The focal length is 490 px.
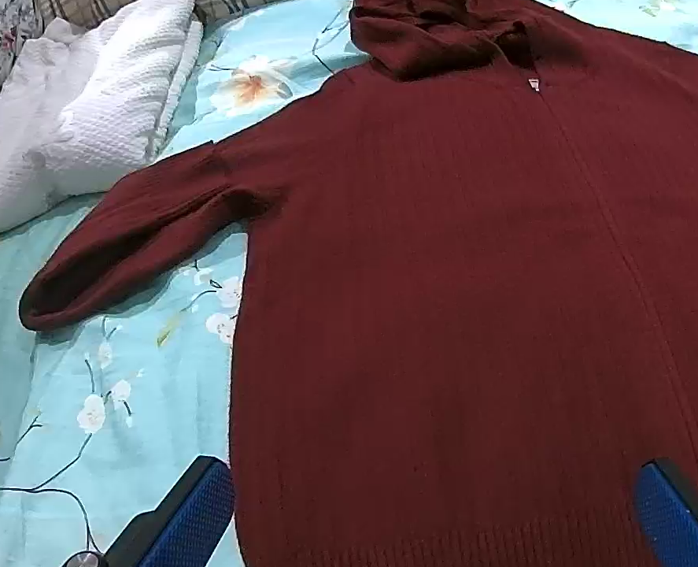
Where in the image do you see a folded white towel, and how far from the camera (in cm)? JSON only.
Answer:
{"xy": [75, 138], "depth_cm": 42.1}

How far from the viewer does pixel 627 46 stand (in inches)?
15.82

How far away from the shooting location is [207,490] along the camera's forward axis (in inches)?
3.93

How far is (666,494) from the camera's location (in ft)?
0.260

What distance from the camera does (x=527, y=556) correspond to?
0.547 ft

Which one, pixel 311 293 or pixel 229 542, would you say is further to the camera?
pixel 311 293

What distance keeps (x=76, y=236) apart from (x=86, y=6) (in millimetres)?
487

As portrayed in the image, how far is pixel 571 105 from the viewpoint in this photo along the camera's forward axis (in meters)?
0.362

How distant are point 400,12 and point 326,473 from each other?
477 mm

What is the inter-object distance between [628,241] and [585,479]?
0.150 metres

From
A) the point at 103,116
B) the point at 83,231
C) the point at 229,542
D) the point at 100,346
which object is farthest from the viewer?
the point at 103,116

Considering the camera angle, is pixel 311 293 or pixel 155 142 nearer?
pixel 311 293

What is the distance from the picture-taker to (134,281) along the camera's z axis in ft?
1.086

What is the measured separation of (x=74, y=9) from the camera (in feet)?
1.905

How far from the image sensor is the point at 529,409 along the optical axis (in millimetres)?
206

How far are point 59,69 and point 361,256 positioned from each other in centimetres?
55.7

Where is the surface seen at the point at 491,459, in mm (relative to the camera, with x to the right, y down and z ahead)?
(61, 78, 197)

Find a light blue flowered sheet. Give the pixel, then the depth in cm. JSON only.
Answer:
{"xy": [51, 422], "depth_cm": 27.8}

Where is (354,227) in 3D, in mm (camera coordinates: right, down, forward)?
(3, -36, 317)
